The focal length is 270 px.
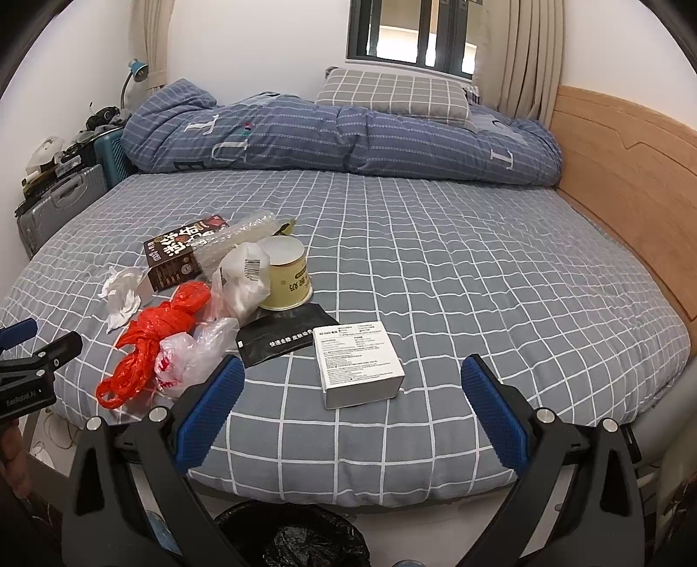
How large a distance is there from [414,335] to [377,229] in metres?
0.272

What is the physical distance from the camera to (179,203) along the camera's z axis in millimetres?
600

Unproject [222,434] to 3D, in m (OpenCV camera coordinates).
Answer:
(-0.121, 0.136, 0.195)

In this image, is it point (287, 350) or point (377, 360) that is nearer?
point (377, 360)

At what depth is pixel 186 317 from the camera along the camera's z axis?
0.271 meters

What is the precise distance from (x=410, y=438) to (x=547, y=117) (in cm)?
153.3

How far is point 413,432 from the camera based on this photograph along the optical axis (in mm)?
220

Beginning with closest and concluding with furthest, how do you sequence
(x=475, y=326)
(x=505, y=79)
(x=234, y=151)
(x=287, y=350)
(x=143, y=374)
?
(x=143, y=374) < (x=287, y=350) < (x=475, y=326) < (x=234, y=151) < (x=505, y=79)

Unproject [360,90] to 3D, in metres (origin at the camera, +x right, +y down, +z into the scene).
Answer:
(0.021, -0.767, 0.867)

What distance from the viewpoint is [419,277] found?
15.89 inches

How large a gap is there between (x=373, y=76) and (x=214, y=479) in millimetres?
1312

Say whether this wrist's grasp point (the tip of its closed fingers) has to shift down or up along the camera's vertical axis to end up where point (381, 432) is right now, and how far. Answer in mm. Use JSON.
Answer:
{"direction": "down", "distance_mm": 98}

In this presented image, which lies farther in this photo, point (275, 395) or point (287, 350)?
point (287, 350)

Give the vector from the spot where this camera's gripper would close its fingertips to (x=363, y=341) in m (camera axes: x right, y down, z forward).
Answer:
(0.007, 0.017, 0.119)

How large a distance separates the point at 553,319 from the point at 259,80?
4.721 feet

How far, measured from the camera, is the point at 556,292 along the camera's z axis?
1.272ft

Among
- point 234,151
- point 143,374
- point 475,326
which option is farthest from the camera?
point 234,151

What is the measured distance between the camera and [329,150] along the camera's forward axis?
773 mm

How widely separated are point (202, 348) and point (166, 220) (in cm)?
47.7

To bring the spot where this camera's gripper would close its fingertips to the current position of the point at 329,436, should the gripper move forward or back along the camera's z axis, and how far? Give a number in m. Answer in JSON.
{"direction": "forward", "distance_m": 0.079}

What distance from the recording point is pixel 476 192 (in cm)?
83.2

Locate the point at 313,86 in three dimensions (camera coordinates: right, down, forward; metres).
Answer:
(-0.197, -0.942, 1.017)

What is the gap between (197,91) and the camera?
85.1cm

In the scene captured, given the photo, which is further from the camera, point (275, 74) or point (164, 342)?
point (275, 74)

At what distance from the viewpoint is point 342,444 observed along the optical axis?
206mm

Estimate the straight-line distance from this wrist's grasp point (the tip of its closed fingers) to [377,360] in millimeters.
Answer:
109

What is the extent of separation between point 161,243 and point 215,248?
0.114m
